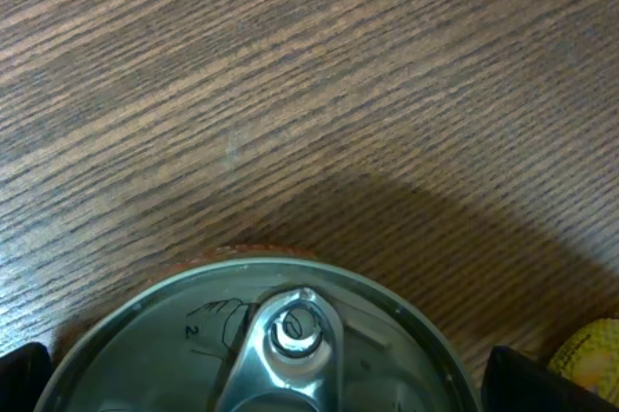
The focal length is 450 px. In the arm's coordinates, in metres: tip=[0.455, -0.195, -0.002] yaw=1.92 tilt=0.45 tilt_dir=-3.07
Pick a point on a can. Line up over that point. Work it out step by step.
Can: at (267, 354)
Where the gripper would land: (267, 366)
Gap right in the picture ≈ -0.002 m
Gap up in the picture ≈ 0.008 m
Picture right, in the arm's axes = (cos(yaw), sin(yaw)) = (cos(1.92), sin(1.92)) = (-0.342, 0.940)
Picture up, in the arm's axes = (-sin(yaw), cos(yaw)) = (-0.940, -0.342)
Move = gap right × picture right + gap up × picture up = -0.002 × (-0.342, 0.940) + 0.008 × (-0.940, -0.342) = (-0.007, -0.005) m
Target = tip + move = (0.455, -0.195) + (-0.007, -0.005) = (0.448, -0.200) m
Distance to move = √((-0.007)² + (-0.005)²) = 0.009 m
Lined up already (within 0.02 m)? 0.009 < 0.02, so yes
